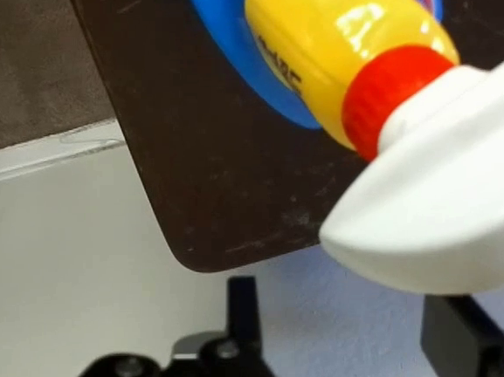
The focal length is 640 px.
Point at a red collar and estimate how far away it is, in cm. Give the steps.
Position in the image: (396, 94)
Edges: (347, 136), (424, 47)
Size in pixels = sqrt((424 - 347)^2 + (136 - 47)^2) = 118 px
Actual size ≈ 2.9 cm
Distance = focal length * actual size / size in pixels = 640 * 2.9 / 118 = 15.7 cm
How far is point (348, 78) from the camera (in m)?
0.17
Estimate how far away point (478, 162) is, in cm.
13.1
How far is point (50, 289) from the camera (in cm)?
88.7
